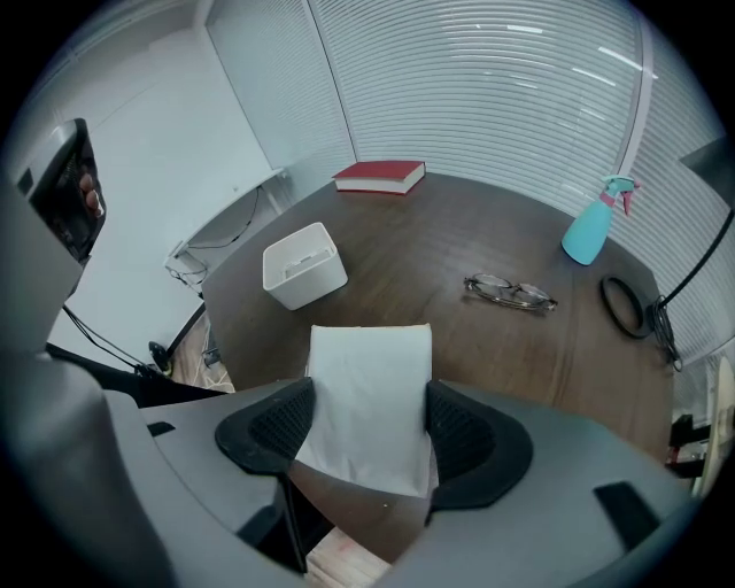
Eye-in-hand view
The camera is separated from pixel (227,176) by 1131 millimeters.
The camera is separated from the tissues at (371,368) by 86 millimeters.
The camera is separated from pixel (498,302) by 229 millimeters.
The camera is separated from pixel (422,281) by 281 millimeters.
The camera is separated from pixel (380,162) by 552 millimeters.
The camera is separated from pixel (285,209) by 1704 millimeters.
